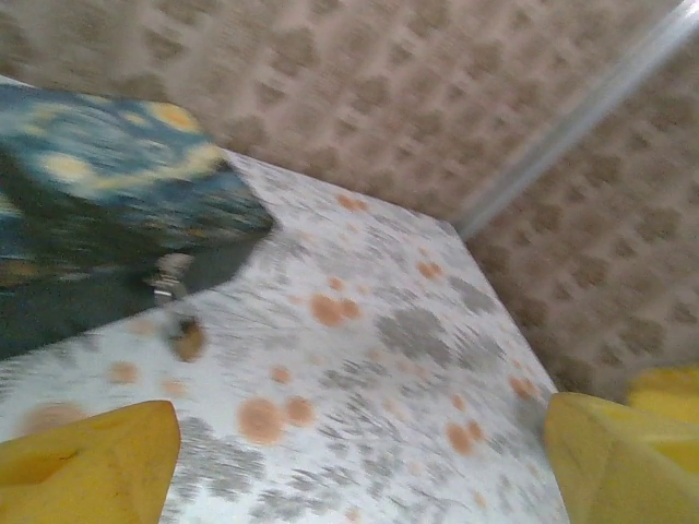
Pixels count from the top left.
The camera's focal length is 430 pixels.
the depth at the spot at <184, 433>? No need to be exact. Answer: approx. 317 mm
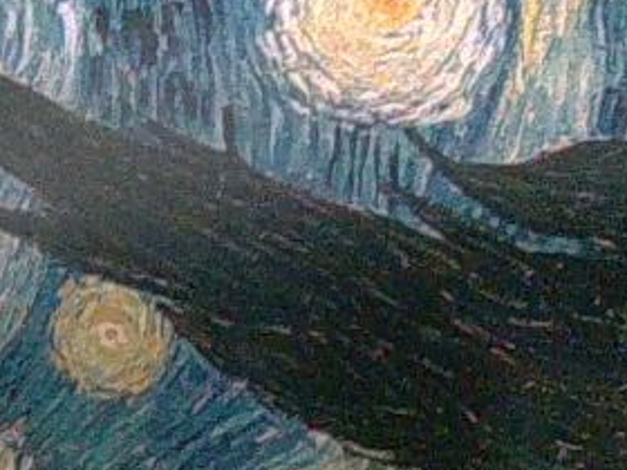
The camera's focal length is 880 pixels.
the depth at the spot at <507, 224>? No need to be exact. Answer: approx. 107 mm
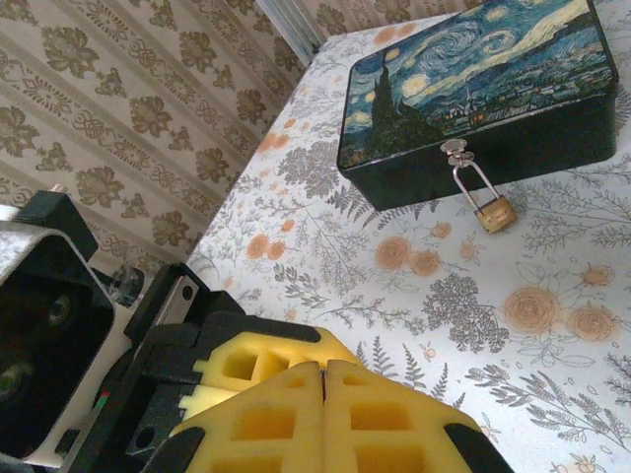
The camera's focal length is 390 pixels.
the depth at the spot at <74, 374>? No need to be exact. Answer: approx. 108 mm
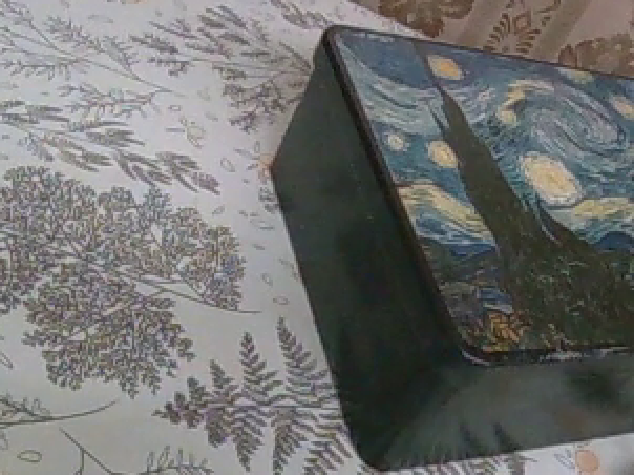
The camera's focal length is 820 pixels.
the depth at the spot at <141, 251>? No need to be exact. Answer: approx. 362 mm
